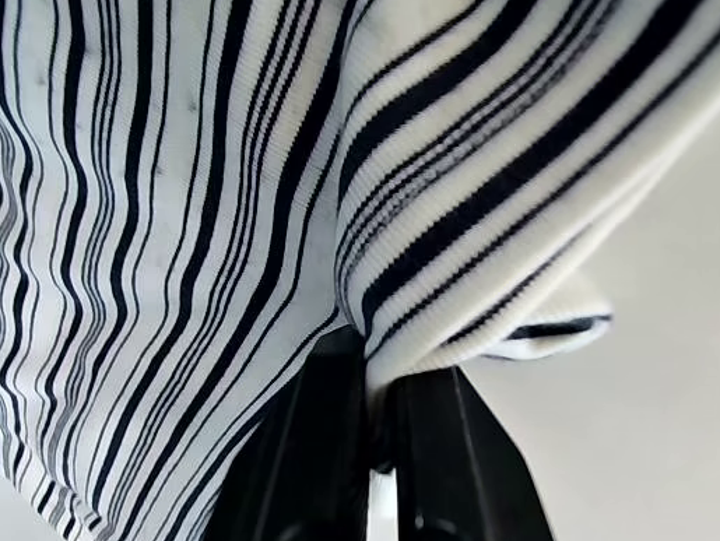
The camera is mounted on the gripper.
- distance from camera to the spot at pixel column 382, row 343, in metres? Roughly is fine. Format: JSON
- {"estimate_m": 0.07}
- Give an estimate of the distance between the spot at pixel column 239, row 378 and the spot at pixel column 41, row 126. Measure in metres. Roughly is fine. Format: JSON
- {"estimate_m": 0.09}
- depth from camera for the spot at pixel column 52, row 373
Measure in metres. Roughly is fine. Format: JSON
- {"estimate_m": 0.18}
